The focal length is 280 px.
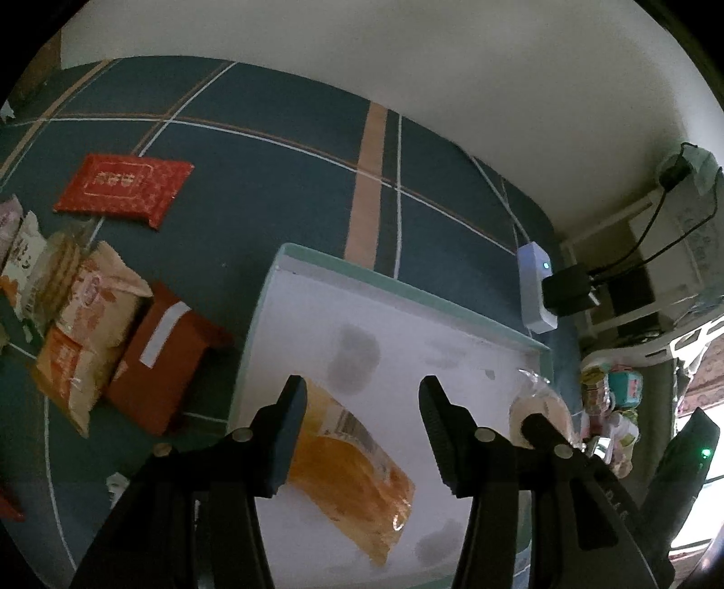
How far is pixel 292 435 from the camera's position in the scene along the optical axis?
0.308ft

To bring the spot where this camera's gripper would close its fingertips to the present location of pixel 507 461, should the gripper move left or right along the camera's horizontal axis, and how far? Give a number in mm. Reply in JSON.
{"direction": "right", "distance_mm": 41}

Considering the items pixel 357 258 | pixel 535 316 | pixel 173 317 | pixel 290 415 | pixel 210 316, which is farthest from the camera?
pixel 535 316

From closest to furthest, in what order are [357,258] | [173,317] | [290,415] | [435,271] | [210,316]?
[290,415] → [173,317] → [210,316] → [357,258] → [435,271]

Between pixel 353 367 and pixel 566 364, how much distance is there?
345 mm

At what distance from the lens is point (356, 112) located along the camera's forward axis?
0.272m

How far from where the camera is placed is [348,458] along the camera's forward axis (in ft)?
0.390

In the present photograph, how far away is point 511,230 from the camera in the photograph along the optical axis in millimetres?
340

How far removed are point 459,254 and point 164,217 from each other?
26.7cm

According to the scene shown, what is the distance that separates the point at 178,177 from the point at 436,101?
370mm

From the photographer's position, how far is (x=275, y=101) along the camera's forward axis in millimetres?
226

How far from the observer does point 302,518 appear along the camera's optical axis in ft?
0.454

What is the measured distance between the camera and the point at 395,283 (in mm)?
200

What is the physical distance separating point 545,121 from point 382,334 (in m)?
0.449

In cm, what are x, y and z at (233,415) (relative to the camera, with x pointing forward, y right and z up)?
(13.7, -7.1, -5.9)

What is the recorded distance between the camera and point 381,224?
232 mm

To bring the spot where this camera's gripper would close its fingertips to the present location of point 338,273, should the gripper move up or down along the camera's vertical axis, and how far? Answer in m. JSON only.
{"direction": "up", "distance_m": 0.060}

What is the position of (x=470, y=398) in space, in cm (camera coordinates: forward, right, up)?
(22.0, 9.7, -7.6)

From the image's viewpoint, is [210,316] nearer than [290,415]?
No

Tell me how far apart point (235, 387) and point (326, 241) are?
122 millimetres

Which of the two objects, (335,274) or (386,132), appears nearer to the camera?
(335,274)

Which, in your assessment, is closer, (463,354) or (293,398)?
(293,398)

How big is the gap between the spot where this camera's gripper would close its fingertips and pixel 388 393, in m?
0.066

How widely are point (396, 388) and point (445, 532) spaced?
0.142m

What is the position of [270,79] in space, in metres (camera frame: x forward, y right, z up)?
(0.234, -0.107, 0.279)

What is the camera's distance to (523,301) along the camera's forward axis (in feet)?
0.979

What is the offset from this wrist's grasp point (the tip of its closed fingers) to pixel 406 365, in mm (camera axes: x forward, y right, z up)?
(71, 35, -6)
